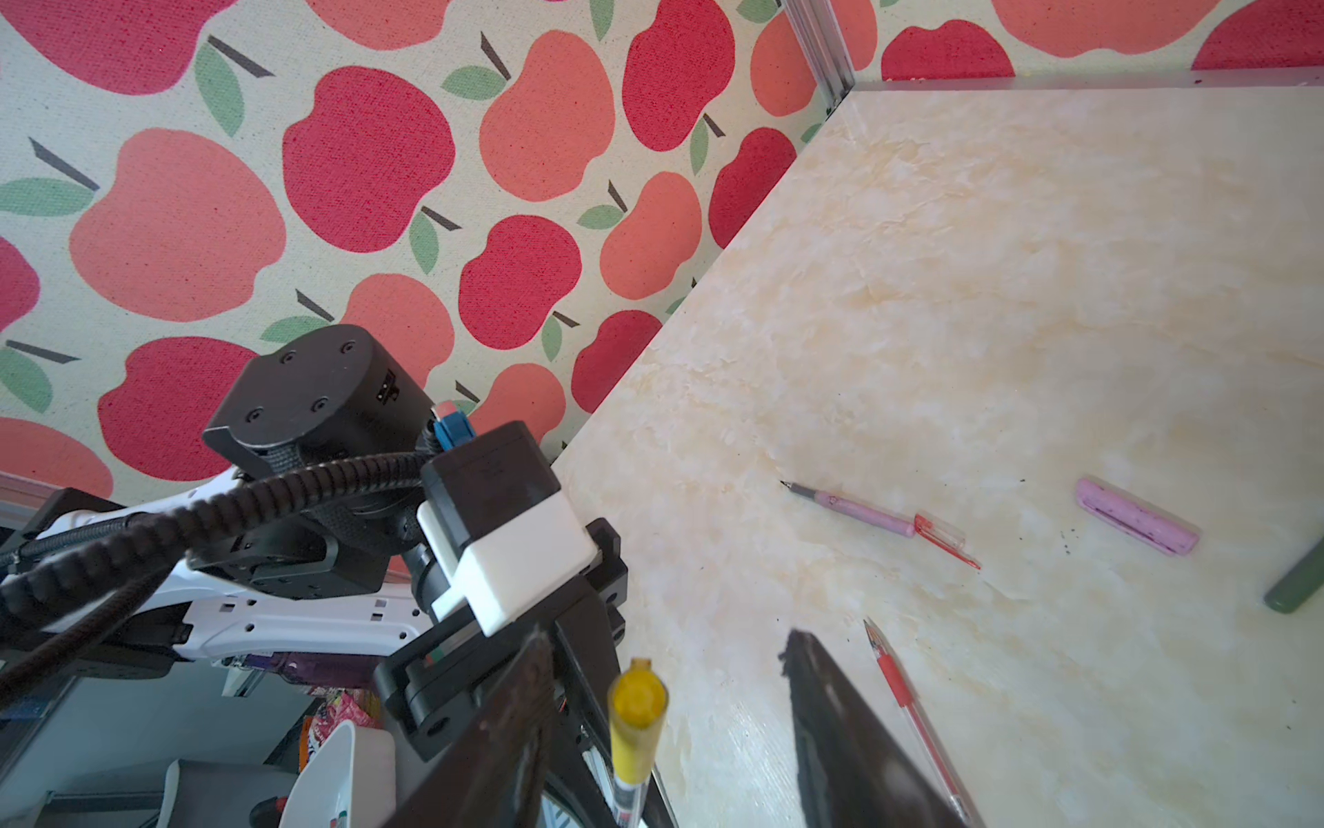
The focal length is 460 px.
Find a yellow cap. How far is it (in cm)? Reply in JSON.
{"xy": [636, 694], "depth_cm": 9.2}
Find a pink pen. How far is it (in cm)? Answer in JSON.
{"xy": [825, 498], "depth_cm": 41.4}
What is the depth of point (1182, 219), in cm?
34.5
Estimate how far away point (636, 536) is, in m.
0.542
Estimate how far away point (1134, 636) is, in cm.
26.8
